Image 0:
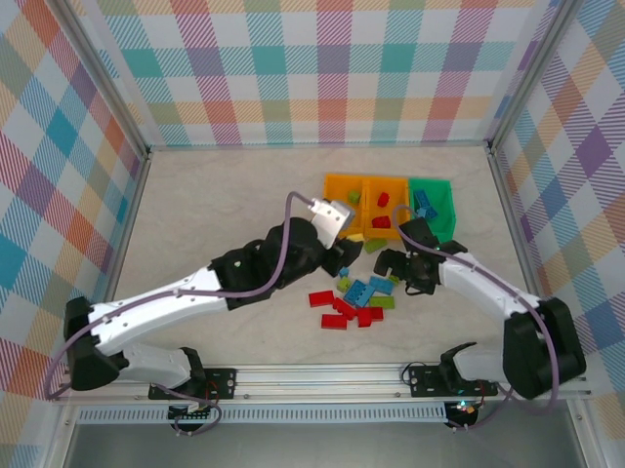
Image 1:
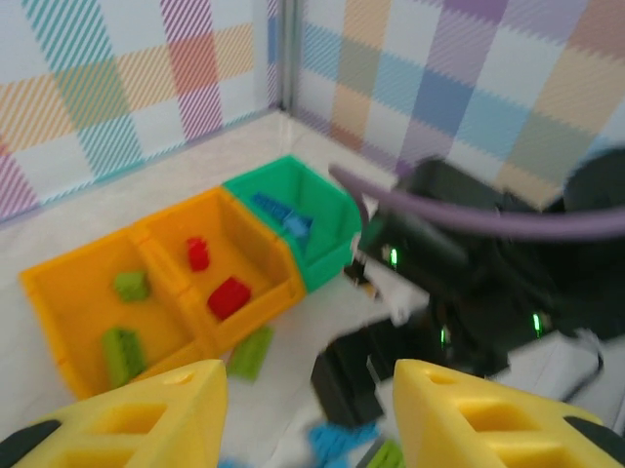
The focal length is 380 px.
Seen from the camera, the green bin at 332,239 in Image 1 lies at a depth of 550 mm.
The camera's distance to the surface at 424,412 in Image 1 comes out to 71 mm.
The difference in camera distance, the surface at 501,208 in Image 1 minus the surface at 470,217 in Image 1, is 42 mm.
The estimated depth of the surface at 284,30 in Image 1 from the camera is 743 mm.
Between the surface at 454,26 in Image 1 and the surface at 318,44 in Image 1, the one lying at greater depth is the surface at 318,44 in Image 1.
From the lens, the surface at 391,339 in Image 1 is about 281 mm away.
